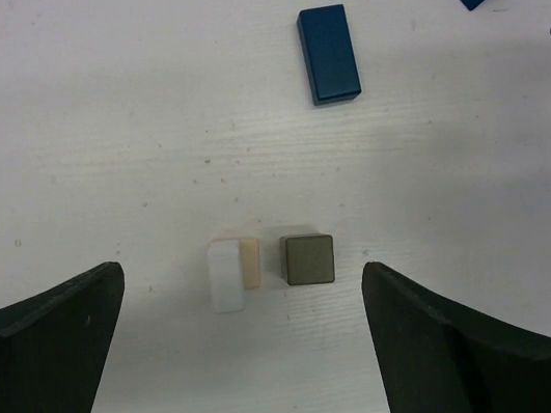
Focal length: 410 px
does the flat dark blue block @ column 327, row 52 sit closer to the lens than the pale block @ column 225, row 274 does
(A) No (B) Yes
A
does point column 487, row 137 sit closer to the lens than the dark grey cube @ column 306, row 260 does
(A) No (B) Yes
A
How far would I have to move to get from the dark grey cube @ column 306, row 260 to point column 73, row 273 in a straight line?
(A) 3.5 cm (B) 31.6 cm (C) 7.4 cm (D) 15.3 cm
D
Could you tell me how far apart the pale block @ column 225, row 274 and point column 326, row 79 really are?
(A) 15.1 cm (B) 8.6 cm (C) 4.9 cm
A
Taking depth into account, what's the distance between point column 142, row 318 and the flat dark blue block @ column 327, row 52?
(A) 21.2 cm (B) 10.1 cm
A
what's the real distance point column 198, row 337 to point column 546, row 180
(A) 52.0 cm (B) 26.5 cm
B
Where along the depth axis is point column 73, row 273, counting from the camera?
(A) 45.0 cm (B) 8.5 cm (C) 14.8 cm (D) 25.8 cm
D
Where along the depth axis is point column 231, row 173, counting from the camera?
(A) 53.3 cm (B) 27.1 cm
B
